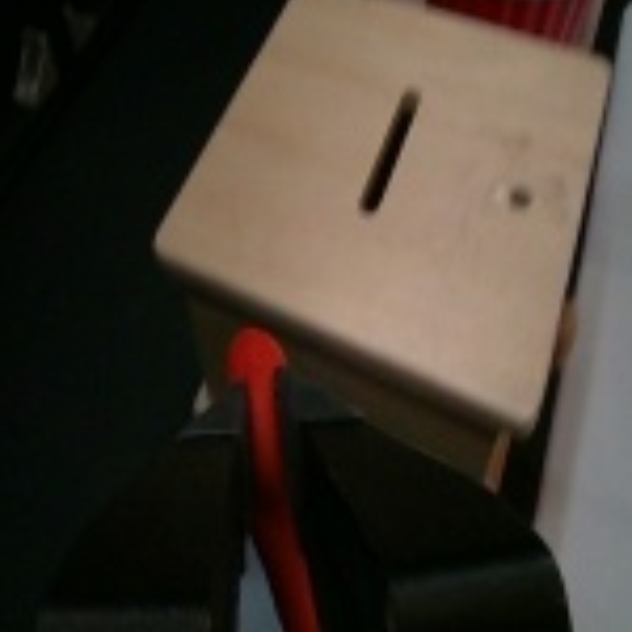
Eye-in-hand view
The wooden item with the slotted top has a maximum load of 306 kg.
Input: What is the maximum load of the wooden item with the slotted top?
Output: 306 kg
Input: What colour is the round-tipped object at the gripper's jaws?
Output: The round-tipped object is red.
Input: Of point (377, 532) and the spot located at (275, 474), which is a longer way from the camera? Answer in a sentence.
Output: Depth comparison of point (377, 532) and the spot located at (275, 474): the farther is the spot located at (275, 474).
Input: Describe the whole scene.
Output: A dark gripper holds a long red object with a rounded tip in front of a pale wooden item whose flat top has a narrow slot and a dark knot. The left side of the view is very dark, and a pale surface runs along the right edge. Something red is partly visible behind the wooden item at the top.
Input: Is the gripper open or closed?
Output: Closed around an object
